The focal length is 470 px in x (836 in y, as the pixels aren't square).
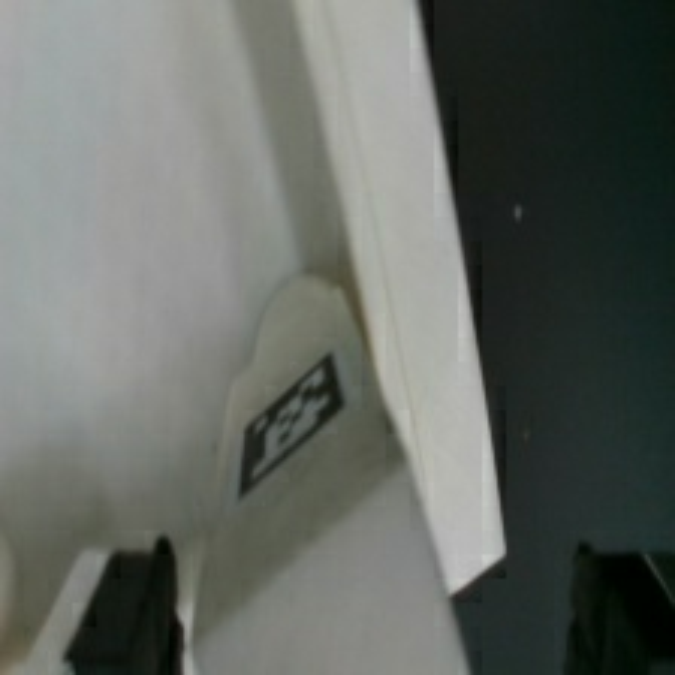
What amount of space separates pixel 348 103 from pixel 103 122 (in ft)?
0.231

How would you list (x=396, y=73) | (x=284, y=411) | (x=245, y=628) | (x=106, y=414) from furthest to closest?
(x=106, y=414) > (x=396, y=73) > (x=284, y=411) > (x=245, y=628)

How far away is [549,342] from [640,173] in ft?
0.141

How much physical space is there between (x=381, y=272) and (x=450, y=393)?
0.028m

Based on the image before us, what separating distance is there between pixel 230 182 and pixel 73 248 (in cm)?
4.6

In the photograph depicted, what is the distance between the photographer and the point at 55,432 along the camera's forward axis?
0.474 feet

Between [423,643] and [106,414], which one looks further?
[106,414]

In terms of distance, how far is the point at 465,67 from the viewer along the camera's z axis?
14.7 cm

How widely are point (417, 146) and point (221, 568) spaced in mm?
77

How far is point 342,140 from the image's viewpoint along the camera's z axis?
0.383 ft

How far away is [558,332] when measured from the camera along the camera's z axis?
165 mm

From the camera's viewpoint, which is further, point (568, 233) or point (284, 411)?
point (568, 233)

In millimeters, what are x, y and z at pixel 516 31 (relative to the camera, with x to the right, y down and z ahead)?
(54, -52, 148)

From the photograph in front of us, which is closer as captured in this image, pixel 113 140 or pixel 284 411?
pixel 284 411

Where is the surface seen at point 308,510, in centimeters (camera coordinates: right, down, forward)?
(-0.5, 1.4, 6.6)

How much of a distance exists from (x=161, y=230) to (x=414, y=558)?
0.345 feet

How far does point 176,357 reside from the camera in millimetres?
146

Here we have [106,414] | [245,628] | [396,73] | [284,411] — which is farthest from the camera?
[106,414]

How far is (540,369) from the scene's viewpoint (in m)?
0.166

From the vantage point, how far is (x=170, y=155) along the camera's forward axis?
5.39 inches

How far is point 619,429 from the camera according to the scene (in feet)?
0.572

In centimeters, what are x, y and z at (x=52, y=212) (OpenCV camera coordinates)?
(-8.2, -1.9, 13.5)

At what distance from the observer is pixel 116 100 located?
0.437ft
